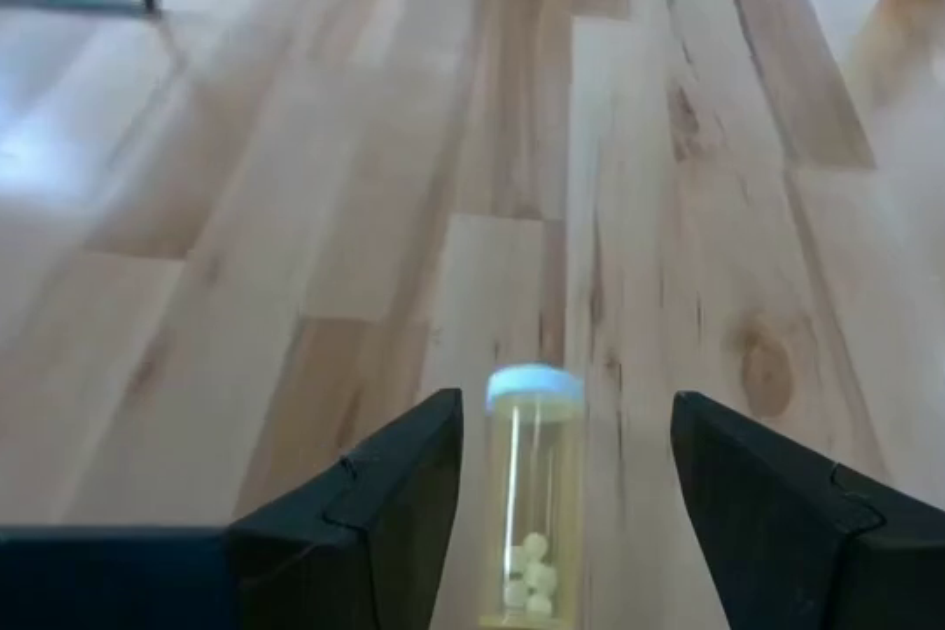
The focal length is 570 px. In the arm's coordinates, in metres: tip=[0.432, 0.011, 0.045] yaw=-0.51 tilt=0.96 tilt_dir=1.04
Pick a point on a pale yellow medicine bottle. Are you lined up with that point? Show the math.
Pale yellow medicine bottle: at (536, 394)
Where the gripper would land if lowered vertically: (558, 506)
Offset right in the picture ≈ -0.007 m
Offset up in the picture ≈ 0.023 m
Picture right, in the arm's axes = (cos(yaw), sin(yaw)) = (cos(-0.51), sin(-0.51)) = (0.873, -0.488)
Picture up, in the arm's axes = (-sin(yaw), cos(yaw)) = (0.488, 0.873)
Move = offset right · picture right + offset up · picture up = -0.007 · (0.873, -0.488) + 0.023 · (0.488, 0.873) = (0.005, 0.023) m
Goal = tip + move = (0.432, 0.011) + (0.005, 0.023) = (0.437, 0.034) m
Distance to move = √(0.005² + 0.023²) = 0.024 m
Lined up (within 0.02 m)? 0.024 ≥ 0.02, so no
